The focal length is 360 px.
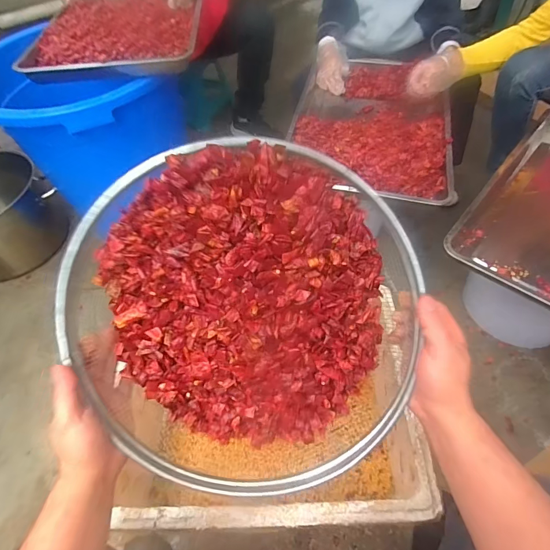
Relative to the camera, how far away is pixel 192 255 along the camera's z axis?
1.244 ft

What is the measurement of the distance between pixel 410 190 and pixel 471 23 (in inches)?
60.73

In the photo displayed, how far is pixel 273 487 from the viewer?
16.35 inches

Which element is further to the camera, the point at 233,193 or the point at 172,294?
the point at 172,294

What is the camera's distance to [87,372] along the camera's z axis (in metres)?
0.41

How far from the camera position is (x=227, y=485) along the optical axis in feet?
1.37

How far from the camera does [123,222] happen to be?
366 mm

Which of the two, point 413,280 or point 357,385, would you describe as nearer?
point 413,280

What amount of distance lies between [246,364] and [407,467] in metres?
0.42

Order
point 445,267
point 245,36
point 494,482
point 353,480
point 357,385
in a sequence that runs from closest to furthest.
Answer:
point 494,482, point 357,385, point 353,480, point 445,267, point 245,36

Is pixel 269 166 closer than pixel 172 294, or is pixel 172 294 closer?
pixel 269 166

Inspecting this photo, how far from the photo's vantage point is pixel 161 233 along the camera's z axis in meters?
0.37

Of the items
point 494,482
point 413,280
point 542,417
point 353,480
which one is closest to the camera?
point 494,482

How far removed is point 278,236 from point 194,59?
50.57 inches

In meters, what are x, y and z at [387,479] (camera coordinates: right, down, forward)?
(0.233, 0.423, 0.745)

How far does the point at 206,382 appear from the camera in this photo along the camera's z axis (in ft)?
1.42

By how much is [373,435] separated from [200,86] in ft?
4.77

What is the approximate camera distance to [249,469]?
0.78 meters

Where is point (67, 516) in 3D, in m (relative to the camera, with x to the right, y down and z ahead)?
(-0.197, 0.230, 0.343)

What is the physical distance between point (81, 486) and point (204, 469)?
1.639ft

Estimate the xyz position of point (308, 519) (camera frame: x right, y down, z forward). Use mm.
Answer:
(54, 389, 572)

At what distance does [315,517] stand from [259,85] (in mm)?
1465

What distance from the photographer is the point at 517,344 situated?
96.0 centimetres
